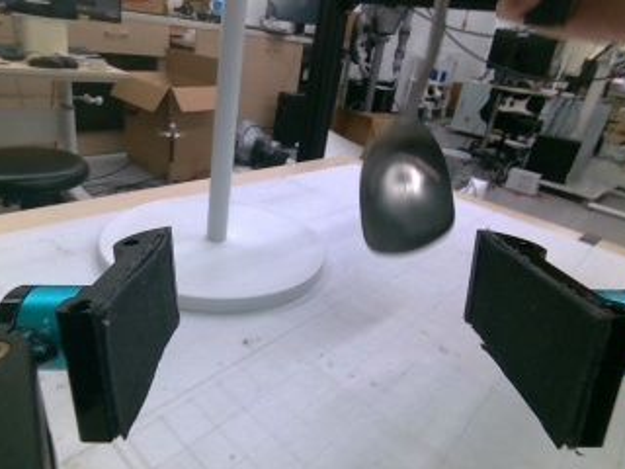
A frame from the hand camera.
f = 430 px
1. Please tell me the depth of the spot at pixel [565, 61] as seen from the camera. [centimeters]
385.7 centimeters
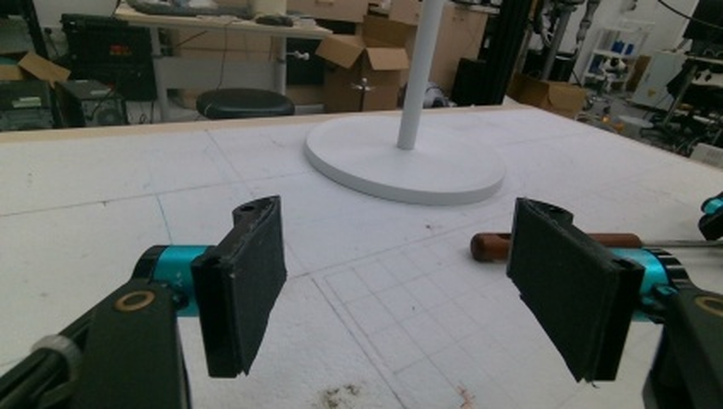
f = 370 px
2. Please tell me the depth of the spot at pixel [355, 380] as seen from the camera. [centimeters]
16.3 centimeters
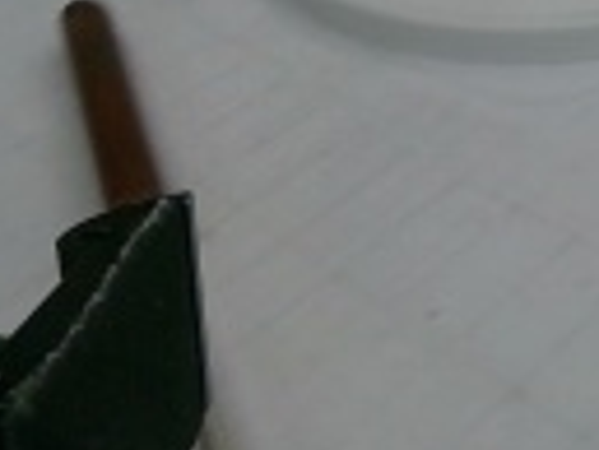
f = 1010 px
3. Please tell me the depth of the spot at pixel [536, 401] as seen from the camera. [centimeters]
21.7 centimeters
